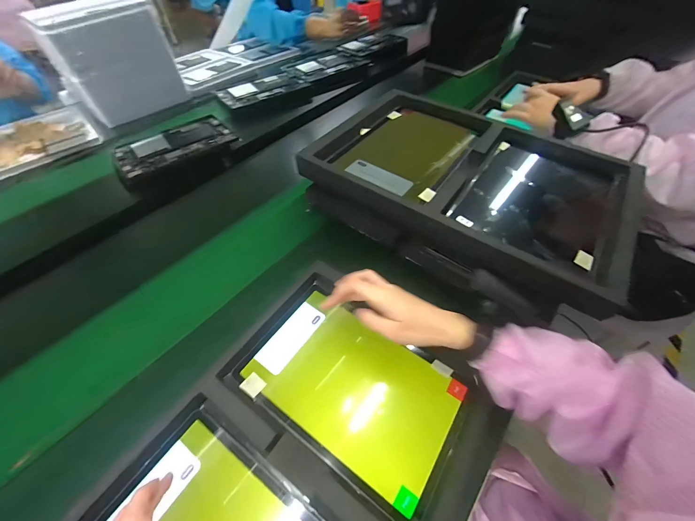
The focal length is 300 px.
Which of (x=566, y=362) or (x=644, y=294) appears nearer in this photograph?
(x=566, y=362)

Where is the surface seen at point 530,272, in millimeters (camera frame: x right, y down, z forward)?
(208, 14, 336)

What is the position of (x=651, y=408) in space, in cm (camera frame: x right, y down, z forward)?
(23.7, 11.6, 23.2)

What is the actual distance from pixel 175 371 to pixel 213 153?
480mm

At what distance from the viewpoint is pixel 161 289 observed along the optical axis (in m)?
0.50

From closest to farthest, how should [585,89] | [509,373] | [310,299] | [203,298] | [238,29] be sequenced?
1. [509,373]
2. [310,299]
3. [203,298]
4. [585,89]
5. [238,29]

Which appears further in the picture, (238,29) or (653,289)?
(238,29)

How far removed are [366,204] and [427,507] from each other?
35.8 cm

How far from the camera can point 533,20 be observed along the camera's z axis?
771 millimetres

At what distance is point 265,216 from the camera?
1.857ft

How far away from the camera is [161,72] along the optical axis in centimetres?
81.2

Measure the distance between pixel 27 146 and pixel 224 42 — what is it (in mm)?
778

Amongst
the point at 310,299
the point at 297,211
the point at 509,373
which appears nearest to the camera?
the point at 509,373

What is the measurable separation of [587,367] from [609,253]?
13.1 cm

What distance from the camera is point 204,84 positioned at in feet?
3.03

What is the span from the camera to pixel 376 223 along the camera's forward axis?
45.1 centimetres

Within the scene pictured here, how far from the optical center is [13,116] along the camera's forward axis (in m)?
0.89

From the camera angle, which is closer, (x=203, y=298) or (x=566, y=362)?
(x=566, y=362)

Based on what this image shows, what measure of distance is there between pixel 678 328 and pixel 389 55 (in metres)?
1.19

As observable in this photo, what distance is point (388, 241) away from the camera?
46.4 centimetres

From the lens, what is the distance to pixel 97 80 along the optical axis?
72.3 centimetres

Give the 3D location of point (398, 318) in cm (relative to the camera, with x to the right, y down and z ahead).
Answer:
(5.3, 6.0, 30.3)

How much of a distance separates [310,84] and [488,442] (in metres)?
0.96
